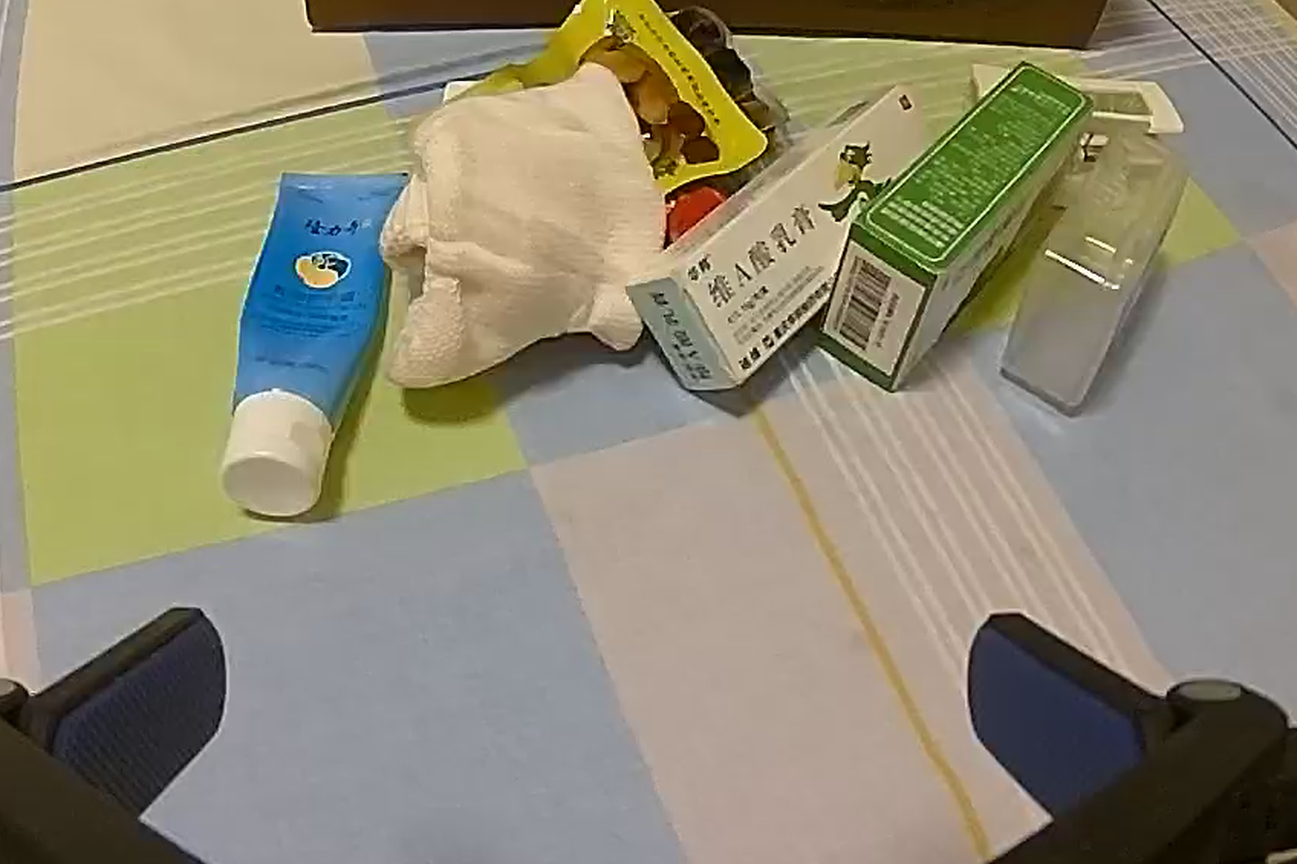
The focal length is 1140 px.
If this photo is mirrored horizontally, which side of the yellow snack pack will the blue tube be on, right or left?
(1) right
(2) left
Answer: 1
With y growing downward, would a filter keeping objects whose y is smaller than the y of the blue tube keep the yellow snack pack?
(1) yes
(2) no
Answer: 1
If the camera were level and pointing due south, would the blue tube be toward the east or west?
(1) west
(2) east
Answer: 2
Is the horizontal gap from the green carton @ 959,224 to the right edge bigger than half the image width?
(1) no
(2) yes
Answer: 1
